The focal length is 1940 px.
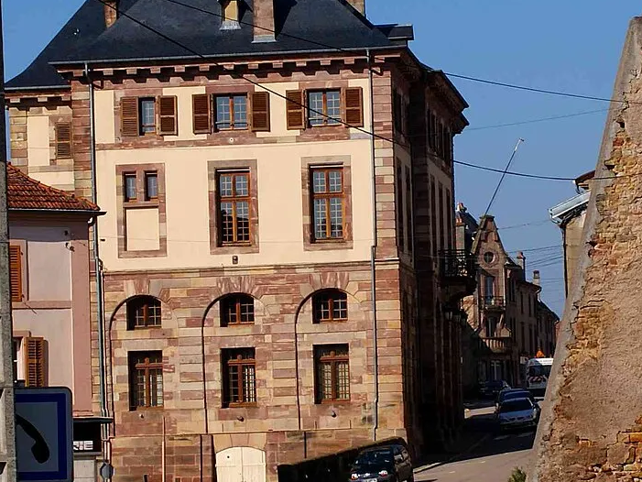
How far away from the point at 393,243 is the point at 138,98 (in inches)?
397

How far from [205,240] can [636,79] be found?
3829 cm

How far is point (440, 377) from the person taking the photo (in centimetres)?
7350

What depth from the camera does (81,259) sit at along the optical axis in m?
50.6

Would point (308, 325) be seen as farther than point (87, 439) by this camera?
Yes

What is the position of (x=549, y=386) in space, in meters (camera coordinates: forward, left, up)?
(28.90, -3.43, -2.17)

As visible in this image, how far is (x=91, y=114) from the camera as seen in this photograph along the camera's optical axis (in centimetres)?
6716

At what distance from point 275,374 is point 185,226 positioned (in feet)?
19.3

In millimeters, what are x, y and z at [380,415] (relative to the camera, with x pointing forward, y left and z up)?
(65111, -2003, -5860)

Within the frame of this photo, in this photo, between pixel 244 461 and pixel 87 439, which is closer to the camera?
pixel 87 439

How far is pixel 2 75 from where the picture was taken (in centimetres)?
1173

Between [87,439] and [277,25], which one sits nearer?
[87,439]

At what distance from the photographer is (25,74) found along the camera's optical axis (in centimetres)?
7146

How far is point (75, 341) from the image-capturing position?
50455 millimetres

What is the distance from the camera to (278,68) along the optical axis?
66.7 meters

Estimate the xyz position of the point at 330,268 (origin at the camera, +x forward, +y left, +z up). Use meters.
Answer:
(66.06, -0.32, -0.95)

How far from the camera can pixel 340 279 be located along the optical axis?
65917mm

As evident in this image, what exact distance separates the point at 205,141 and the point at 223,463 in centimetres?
1095

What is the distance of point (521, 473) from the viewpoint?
32.1 metres

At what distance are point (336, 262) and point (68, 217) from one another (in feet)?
56.6

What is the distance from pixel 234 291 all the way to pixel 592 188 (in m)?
37.7
